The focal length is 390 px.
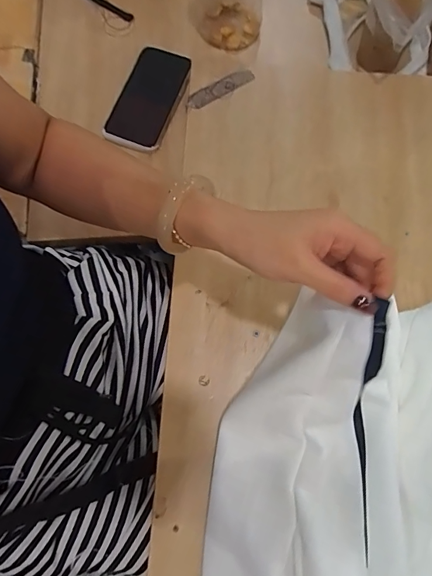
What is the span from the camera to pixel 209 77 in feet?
1.75

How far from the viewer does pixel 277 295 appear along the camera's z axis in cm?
44.7

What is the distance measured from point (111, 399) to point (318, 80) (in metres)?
0.49

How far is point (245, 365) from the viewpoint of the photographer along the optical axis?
42.9 centimetres

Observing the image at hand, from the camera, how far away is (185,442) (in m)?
0.41

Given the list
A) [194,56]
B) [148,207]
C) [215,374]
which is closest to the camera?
[148,207]

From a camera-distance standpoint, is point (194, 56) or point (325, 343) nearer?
point (325, 343)

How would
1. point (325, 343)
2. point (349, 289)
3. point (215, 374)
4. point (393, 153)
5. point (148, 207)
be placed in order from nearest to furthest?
point (349, 289), point (325, 343), point (148, 207), point (215, 374), point (393, 153)

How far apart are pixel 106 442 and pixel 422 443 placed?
0.33 metres

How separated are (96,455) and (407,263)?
41.8 cm

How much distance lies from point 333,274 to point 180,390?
0.24 metres

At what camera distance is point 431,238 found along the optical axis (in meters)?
0.46

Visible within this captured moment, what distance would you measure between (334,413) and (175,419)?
0.17m

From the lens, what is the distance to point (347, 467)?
345 millimetres

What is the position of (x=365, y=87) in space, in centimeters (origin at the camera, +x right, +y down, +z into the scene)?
(21.0, -27.6, 52.1)

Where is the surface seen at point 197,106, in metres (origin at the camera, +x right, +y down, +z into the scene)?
(-0.019, -0.238, 0.525)

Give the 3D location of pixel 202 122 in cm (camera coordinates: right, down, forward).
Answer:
(-1.3, -22.0, 53.0)

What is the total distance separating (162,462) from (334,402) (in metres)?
0.20

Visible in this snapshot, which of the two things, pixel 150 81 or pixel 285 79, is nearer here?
pixel 285 79

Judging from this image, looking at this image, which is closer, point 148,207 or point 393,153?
point 148,207

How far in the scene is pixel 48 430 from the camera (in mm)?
387

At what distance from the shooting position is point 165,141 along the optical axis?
55.5cm

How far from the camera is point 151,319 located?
0.51 meters
